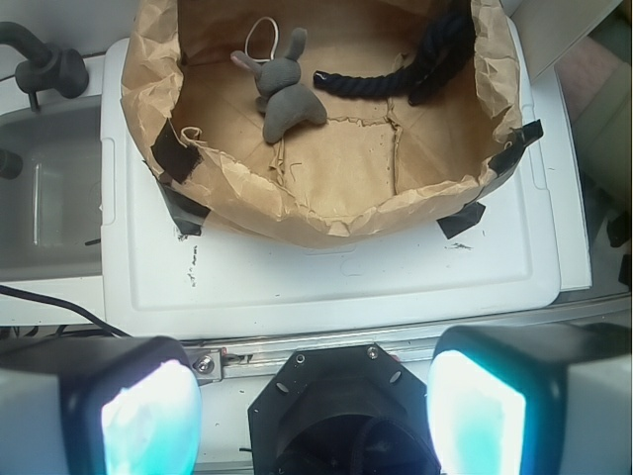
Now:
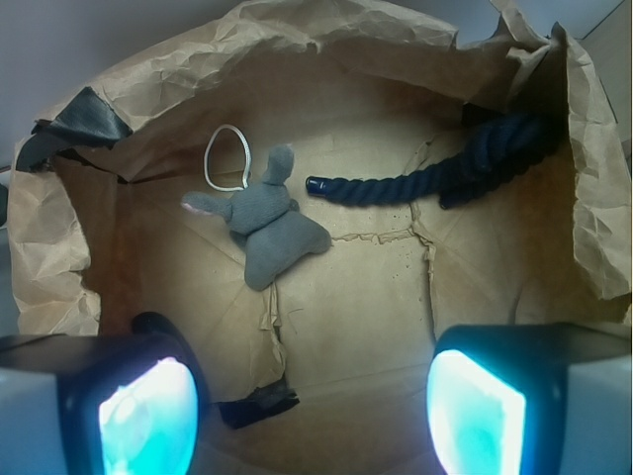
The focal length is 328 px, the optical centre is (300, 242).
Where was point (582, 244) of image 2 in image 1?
[480, 84]
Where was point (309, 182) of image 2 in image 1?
[315, 74]
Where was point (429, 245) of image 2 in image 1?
[397, 127]
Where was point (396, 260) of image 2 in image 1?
[373, 138]
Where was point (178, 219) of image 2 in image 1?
[218, 93]
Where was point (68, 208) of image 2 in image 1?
[175, 21]
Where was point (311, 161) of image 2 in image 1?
[318, 63]
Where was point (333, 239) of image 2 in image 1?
[329, 119]
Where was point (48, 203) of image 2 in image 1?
[166, 14]
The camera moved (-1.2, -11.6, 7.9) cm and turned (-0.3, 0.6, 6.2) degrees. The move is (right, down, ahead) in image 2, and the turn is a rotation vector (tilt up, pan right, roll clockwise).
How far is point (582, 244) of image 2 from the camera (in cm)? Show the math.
Same point in image 1: (480, 84)
Lens distortion: too large to triangulate
Depth ≈ 12.3 cm
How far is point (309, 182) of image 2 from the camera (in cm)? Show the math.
Same point in image 1: (315, 74)
Lens distortion: small
With the camera's turn undone = (315, 74) rotated by (0.3, -0.6, -6.2) degrees = (293, 71)
Disparity in y = 71 - 182 = -111 px
Pixels from centre = 71 - 242 = -171 px
Depth = (focal length * move down - pixels from centre * move ahead) / disparity = (328 * (-11.6) - (-171) * 7.9) / (-111) = (-3804.8 - (-1350.9)) / (-111) = -2453.9 / (-111) = 22.1 cm
